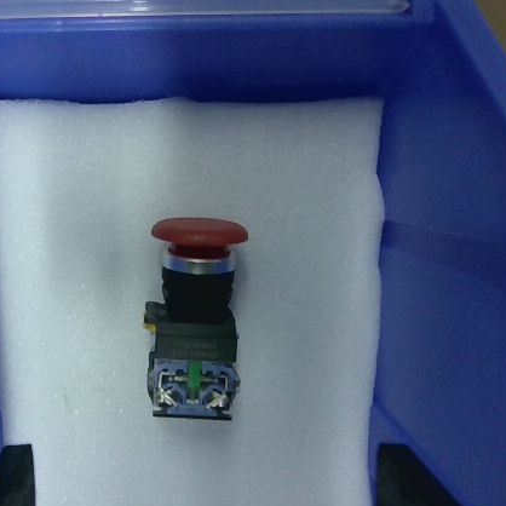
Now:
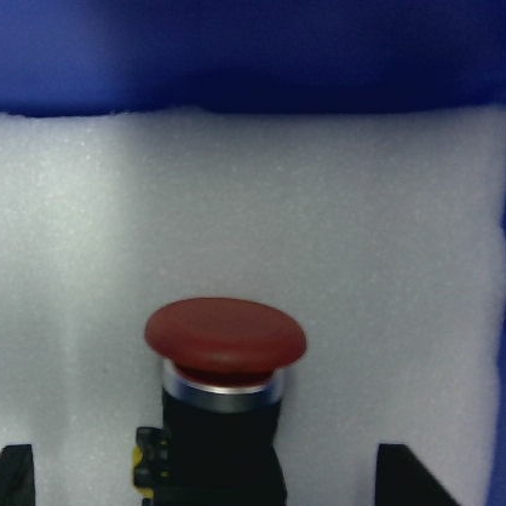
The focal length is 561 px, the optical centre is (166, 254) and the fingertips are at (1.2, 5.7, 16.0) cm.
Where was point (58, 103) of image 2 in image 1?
[100, 95]
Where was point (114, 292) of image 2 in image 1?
[132, 215]
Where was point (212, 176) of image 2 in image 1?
[194, 141]
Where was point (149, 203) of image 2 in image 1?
[154, 158]
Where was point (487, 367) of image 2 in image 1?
[371, 266]
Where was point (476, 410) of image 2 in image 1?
[365, 296]
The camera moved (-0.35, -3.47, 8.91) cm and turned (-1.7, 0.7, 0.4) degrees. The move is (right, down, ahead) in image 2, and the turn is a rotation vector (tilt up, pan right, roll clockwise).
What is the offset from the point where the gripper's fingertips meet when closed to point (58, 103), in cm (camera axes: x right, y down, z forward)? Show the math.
In image 1: (100, 95)
Lens distortion: small
With the camera's turn undone = (100, 95) rotated by (1.7, -0.7, -0.4) degrees = (91, 77)
Parallax in x = 91 - 58 = 33 px
Pixels from centre = 91 - 166 = -75 px
Depth = (focal length * move right - pixels from centre * move ahead) / parallax = (561 * (-0.35) - (-75) * 8.91) / 33 = (-196.35 - (-668.25)) / 33 = 471.9 / 33 = 14.3 cm
Right of the camera = (x - centre x) * depth / focal length = (58 - 166) * 14.3 / 561 = -2.8 cm
Down from the camera = (y - centre y) * depth / focal length = (103 - 254) * 14.3 / 561 = -3.8 cm
From the fingertips = (right, down, depth) - fingertips = (-2.8, -3.8, 14.3) - (1.2, 5.7, 16.0) = (-4.0, -9.5, -1.7) cm
Between the fingers? no
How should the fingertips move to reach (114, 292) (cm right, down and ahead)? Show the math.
In image 1: (132, 215)
Lens distortion: small
With the camera's turn undone = (132, 215) rotated by (1.7, -0.7, -0.4) degrees = (125, 198)
Parallax in y = 198 - 292 = -94 px
Pixels from centre = 198 - 254 = -56 px
Depth = (focal length * move down - pixels from centre * move ahead) / parallax = (561 * (-3.47) - (-56) * 8.91) / (-94) = (-1946.67 - (-498.96)) / (-94) = -1447.71 / (-94) = 15.4 cm
Right of the camera = (x - centre x) * depth / focal length = (114 - 166) * 15.4 / 561 = -1.4 cm
Down from the camera = (y - centre y) * depth / focal length = (292 - 254) * 15.4 / 561 = 1.0 cm
From the fingertips = (right, down, depth) - fingertips = (-1.4, 1.0, 15.4) - (1.2, 5.7, 16.0) = (-2.6, -4.7, -0.6) cm
Between the fingers? no
